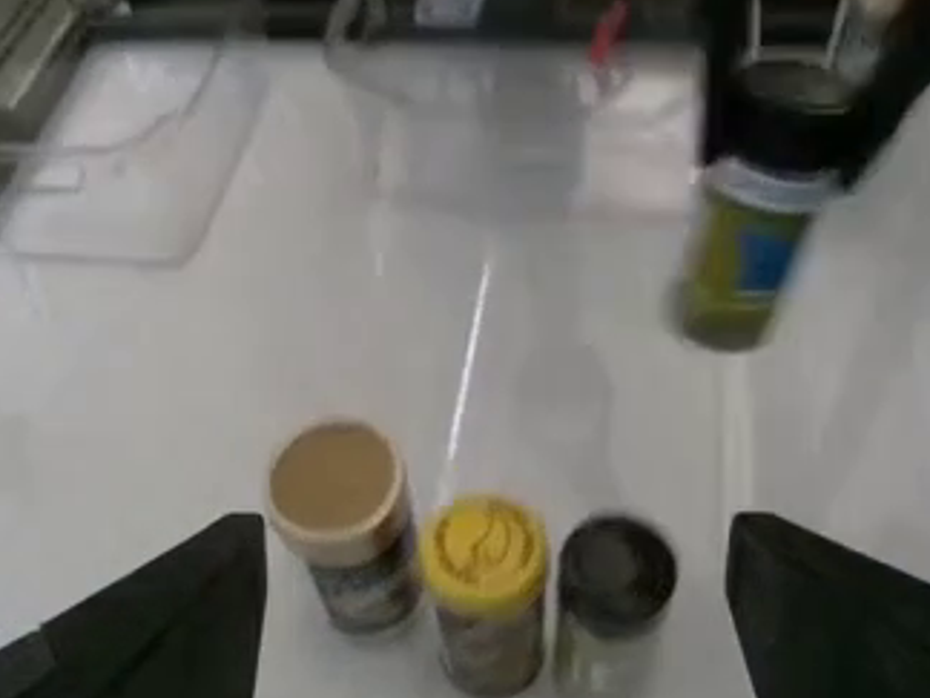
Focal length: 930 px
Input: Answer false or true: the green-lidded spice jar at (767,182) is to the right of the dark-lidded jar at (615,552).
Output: true
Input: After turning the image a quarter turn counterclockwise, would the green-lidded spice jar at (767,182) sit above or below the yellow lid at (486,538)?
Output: above
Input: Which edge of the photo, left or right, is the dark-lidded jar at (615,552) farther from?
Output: left
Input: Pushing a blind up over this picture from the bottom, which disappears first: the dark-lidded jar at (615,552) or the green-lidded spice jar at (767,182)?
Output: the dark-lidded jar
